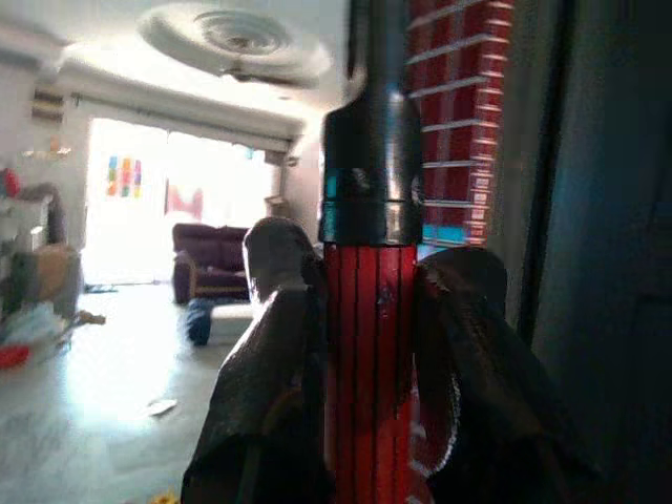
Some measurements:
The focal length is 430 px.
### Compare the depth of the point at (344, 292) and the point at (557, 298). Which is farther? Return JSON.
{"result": "point at (557, 298)"}

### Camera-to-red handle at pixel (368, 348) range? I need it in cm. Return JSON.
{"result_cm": 9.0}

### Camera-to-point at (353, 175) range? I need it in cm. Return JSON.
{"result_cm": 8.7}

